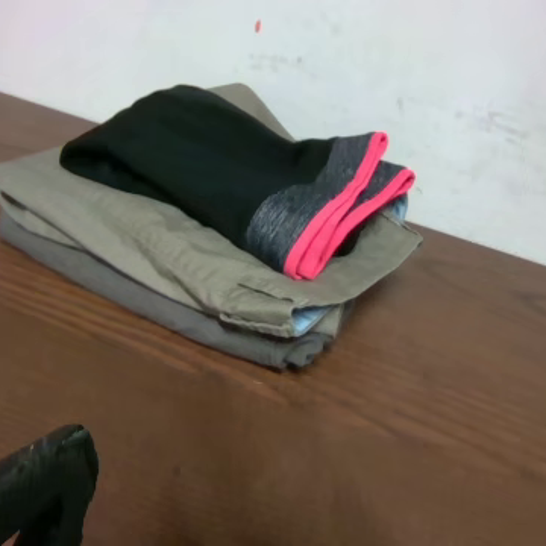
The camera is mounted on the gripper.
Determine if the end effector, advanced 20 cm along its pointing direction, would still be short of the khaki garment at x=129, y=228. Yes or no?
yes
left shift needed to align gripper with the khaki garment at x=129, y=228? Yes or no?
yes
